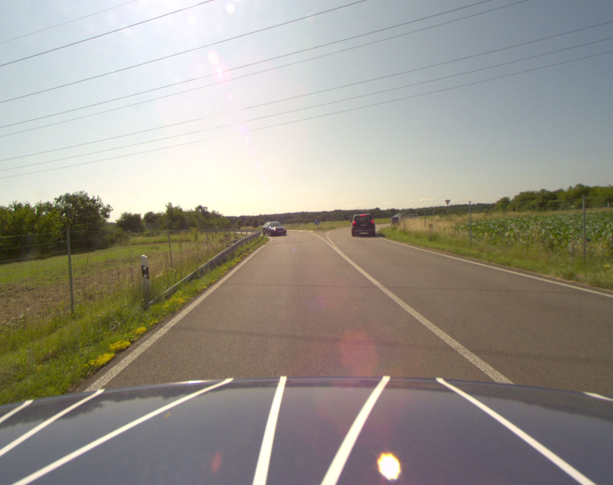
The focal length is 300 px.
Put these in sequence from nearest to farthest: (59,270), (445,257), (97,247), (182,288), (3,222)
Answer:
1. (182,288)
2. (445,257)
3. (59,270)
4. (3,222)
5. (97,247)

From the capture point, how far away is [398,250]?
14771mm

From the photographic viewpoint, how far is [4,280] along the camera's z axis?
16.6 m

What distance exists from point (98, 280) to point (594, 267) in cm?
1928

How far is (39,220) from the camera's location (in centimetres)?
3049

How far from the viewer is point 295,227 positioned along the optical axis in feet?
129

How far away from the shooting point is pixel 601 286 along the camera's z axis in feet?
21.8

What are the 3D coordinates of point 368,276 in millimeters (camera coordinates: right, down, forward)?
(1713, 945, 8818)

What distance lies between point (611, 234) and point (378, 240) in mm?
10467

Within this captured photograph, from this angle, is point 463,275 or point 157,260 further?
point 157,260

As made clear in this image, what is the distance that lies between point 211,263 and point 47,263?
23.8 m

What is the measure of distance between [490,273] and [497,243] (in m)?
8.55

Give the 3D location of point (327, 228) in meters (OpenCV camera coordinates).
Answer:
(2.35, -1.60, 35.10)

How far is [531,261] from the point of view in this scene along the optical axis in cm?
994

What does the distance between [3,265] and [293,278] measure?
29.6 meters

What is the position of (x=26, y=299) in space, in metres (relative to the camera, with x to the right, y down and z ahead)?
(-11.52, 2.36, 11.83)

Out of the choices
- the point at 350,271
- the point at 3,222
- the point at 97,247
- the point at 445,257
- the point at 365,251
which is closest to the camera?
the point at 350,271

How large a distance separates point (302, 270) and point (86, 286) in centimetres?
1092

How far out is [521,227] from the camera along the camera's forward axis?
18751mm

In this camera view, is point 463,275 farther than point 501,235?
No

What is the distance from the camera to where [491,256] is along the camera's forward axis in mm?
10987

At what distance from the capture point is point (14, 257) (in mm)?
28016
